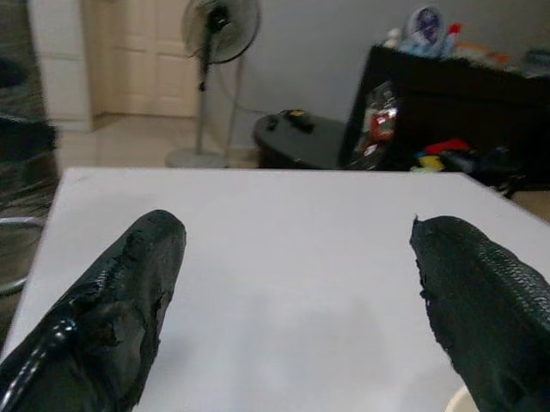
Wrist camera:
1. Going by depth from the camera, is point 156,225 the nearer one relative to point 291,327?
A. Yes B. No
A. Yes
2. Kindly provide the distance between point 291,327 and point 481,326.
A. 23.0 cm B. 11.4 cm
A. 23.0 cm
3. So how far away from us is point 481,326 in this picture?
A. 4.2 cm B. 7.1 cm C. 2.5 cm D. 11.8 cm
B. 7.1 cm
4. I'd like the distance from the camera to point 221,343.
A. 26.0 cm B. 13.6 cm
A. 26.0 cm
